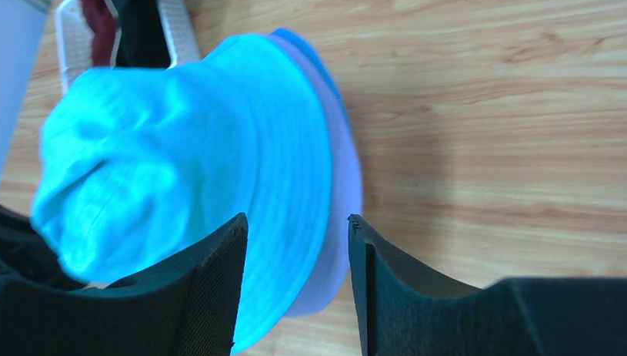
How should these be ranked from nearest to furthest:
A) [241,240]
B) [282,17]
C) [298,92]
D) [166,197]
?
[241,240] → [166,197] → [298,92] → [282,17]

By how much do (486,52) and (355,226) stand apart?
0.331 metres

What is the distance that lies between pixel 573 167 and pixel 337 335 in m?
0.285

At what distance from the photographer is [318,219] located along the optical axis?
0.712 feet

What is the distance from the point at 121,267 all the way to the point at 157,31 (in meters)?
0.409

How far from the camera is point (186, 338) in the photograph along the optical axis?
74 millimetres

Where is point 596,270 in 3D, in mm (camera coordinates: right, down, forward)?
(245, 80, 284)

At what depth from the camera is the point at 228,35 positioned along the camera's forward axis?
0.518 m

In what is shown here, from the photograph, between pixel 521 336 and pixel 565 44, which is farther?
pixel 565 44

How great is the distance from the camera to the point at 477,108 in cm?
35.1

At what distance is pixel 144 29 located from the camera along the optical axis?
0.451 m

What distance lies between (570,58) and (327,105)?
0.270 meters

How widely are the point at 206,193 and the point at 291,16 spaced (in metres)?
0.381

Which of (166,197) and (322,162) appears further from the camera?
(322,162)

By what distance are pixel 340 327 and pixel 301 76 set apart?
264mm

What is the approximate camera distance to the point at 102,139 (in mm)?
165

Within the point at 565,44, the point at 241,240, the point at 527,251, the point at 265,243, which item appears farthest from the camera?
the point at 565,44

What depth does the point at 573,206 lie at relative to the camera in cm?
30.0

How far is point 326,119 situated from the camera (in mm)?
233

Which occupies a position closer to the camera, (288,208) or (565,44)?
(288,208)

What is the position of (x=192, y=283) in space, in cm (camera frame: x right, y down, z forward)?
(-2.9, 2.5, 7.8)

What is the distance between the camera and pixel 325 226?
0.217 meters

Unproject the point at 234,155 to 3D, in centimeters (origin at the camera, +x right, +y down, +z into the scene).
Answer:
(-4.7, -1.3, 19.6)
